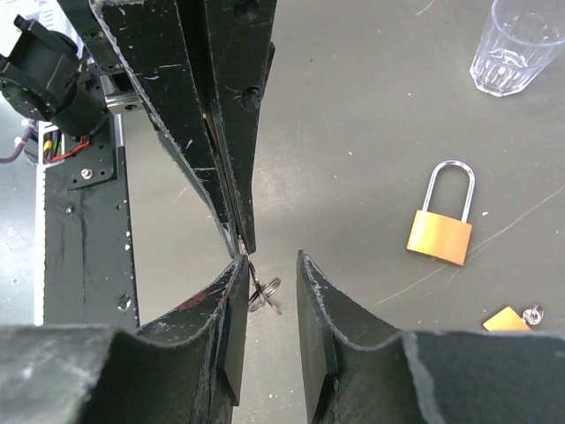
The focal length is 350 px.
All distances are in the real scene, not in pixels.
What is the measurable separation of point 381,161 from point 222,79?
0.320 m

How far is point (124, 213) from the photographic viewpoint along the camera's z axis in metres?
0.437

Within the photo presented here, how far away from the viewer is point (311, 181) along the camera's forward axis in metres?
0.411

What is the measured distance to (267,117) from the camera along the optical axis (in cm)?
44.7

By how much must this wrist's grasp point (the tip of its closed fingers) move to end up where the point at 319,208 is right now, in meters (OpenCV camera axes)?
(0.046, -0.028, 0.251)

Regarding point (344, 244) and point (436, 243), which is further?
point (344, 244)

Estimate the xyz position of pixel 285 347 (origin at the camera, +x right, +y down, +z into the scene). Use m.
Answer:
(0.003, 0.139, 0.361)

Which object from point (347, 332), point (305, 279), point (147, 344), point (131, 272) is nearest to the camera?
point (147, 344)

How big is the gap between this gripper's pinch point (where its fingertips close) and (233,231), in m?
0.025

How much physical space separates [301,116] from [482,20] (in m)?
0.263

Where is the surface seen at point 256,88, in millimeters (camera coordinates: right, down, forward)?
(-9, -45, 125)

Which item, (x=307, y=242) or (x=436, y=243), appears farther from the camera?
(x=307, y=242)

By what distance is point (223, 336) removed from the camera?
0.259ft

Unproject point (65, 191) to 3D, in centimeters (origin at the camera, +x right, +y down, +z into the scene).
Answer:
(-28.8, -3.1, 45.6)

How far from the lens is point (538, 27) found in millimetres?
367

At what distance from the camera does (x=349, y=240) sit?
38.3 centimetres

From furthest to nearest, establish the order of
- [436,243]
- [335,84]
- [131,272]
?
[335,84], [131,272], [436,243]

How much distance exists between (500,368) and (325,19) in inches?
20.93

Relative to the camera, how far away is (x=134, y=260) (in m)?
0.418

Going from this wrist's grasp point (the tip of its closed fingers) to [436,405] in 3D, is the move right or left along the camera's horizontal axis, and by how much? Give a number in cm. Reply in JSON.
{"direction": "right", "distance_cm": 1.7}

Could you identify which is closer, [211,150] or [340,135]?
[211,150]

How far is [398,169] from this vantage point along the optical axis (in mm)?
398

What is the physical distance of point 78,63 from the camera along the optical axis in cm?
39.9

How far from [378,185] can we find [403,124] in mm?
84

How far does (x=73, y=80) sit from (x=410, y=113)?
398mm

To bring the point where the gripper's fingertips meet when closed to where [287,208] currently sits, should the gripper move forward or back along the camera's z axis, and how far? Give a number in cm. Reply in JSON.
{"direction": "forward", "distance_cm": 25.7}

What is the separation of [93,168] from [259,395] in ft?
1.150
